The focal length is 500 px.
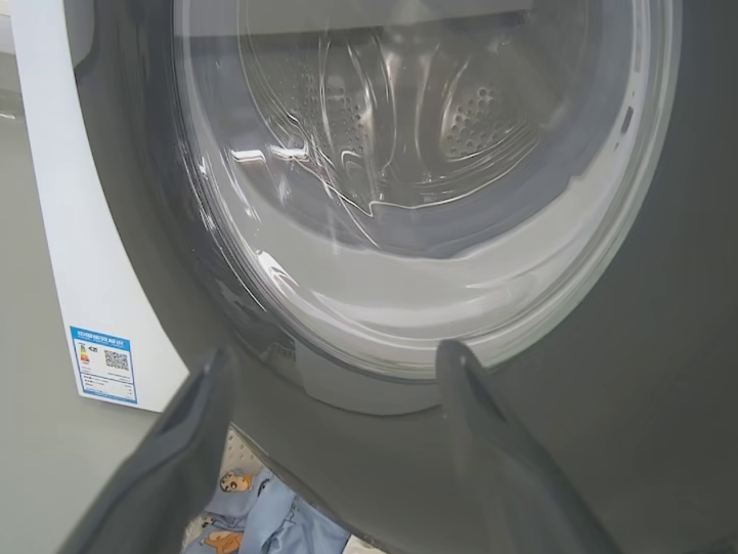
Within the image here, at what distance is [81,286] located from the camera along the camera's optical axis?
1.589 feet

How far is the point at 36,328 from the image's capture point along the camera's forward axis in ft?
2.196

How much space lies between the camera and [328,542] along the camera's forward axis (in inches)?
17.66

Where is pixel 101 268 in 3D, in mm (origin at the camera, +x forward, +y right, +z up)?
(467, -252, 7)

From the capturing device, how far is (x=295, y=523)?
437 millimetres

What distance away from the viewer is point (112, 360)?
54.2 cm

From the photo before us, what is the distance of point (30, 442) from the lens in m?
0.546

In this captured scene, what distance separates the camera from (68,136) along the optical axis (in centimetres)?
39.6

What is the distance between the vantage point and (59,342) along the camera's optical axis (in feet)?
2.157

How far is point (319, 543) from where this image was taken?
1.471 ft
